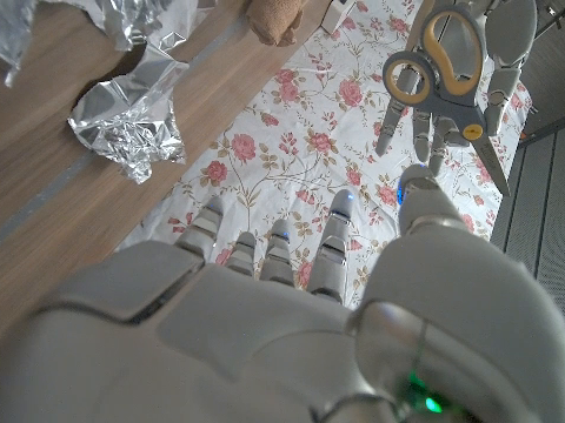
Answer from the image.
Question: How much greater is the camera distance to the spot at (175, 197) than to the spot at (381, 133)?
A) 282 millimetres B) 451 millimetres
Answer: A) 282 millimetres

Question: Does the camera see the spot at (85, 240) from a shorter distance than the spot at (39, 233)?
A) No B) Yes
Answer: A) No

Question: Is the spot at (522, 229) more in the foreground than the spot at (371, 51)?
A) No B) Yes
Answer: A) No

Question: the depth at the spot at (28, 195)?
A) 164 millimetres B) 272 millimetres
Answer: B) 272 millimetres

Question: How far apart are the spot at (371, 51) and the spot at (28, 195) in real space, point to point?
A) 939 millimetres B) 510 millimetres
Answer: A) 939 millimetres

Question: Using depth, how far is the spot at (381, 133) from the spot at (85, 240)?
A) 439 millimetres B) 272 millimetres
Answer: A) 439 millimetres

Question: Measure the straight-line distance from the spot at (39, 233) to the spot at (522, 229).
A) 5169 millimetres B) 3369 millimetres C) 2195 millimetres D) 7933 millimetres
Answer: C) 2195 millimetres

